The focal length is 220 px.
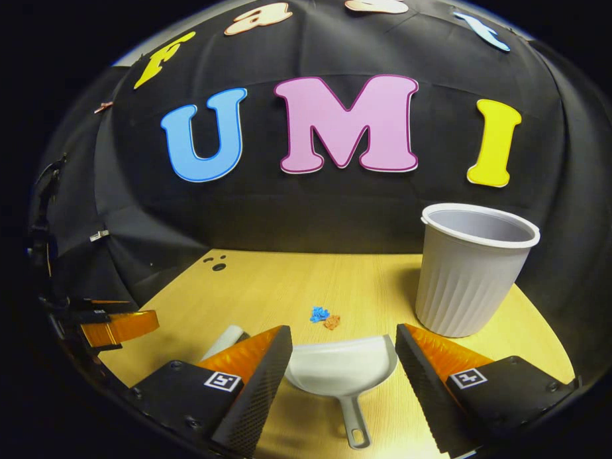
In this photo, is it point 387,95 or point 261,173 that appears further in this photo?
point 261,173

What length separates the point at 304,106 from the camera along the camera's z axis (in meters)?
0.473

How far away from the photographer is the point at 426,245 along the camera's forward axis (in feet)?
1.091

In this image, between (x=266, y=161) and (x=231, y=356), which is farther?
(x=266, y=161)

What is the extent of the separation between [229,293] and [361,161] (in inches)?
21.52

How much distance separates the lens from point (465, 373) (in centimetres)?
5.0

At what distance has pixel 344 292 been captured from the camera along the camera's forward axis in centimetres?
51.8

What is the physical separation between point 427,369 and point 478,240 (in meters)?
0.232

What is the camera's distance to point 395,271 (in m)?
0.576

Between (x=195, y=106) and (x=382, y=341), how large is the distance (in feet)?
2.821

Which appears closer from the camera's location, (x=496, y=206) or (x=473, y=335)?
(x=473, y=335)

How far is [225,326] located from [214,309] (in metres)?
0.081

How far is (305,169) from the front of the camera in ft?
1.849

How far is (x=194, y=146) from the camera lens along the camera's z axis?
1.815ft

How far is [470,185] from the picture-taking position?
484 mm

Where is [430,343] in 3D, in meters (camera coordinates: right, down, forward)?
(0.071, 0.077, 0.092)

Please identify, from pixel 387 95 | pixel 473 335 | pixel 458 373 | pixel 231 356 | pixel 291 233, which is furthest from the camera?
pixel 291 233

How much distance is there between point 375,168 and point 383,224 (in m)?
0.200

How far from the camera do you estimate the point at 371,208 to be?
59.5 cm

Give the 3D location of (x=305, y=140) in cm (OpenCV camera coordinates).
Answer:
(-1.1, -26.9, 52.0)

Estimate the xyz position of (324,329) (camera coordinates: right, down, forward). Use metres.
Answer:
(0.033, 0.241, 0.405)

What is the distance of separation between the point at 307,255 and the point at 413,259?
0.356 meters

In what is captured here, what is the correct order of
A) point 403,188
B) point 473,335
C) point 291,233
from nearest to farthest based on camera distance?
point 473,335 → point 403,188 → point 291,233
